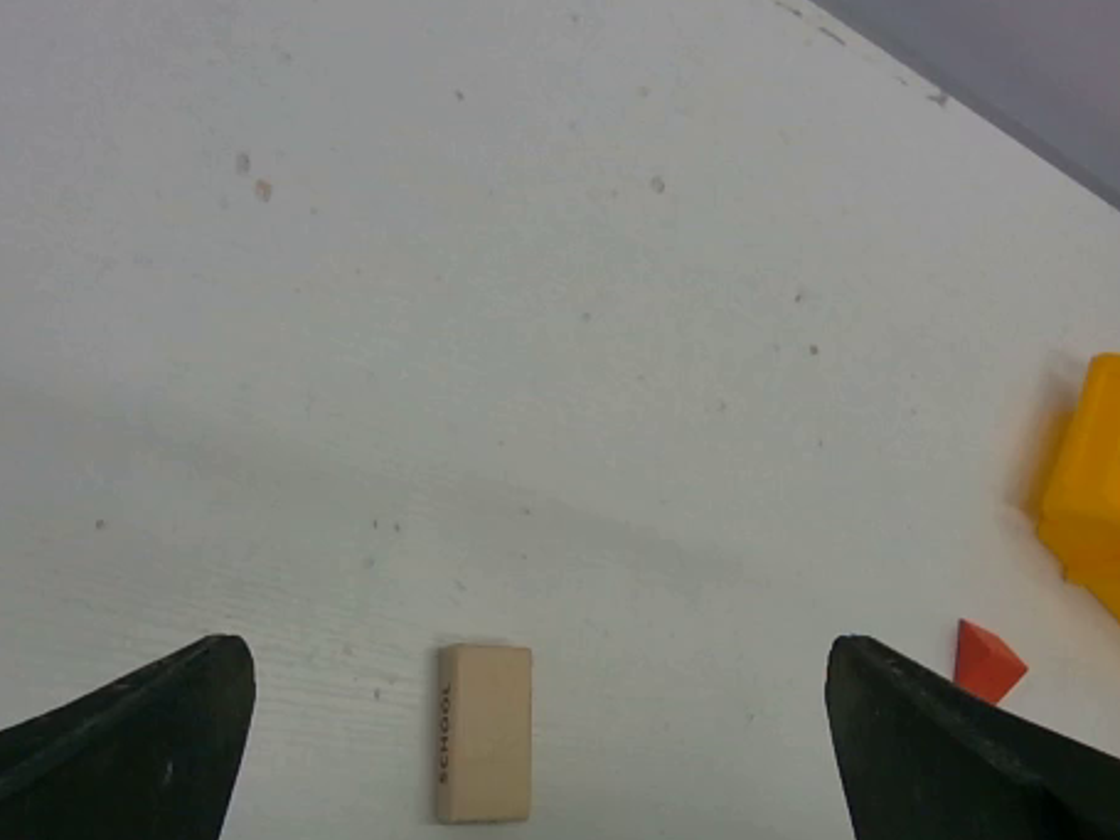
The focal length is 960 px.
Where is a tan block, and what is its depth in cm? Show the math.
Position in the image: (486, 681)
Edge pixels: (483, 646), (483, 821)
Apparent span = 821 - 646 = 175 px
Real span: about 5.8 cm
Distance = focal length * real span / apparent span = 960 * 5.8 / 175 = 31.8 cm
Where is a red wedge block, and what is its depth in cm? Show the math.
Position in the image: (990, 668)
Edge pixels: (957, 648), (1014, 681)
Apparent span = sqrt((1014 - 957)^2 + (681 - 648)^2) = 66 px
Real span: about 3.3 cm
Distance = focal length * real span / apparent span = 960 * 3.3 / 66 = 48.0 cm
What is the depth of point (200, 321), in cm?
31.7
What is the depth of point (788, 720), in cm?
41.1
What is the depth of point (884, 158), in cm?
52.4
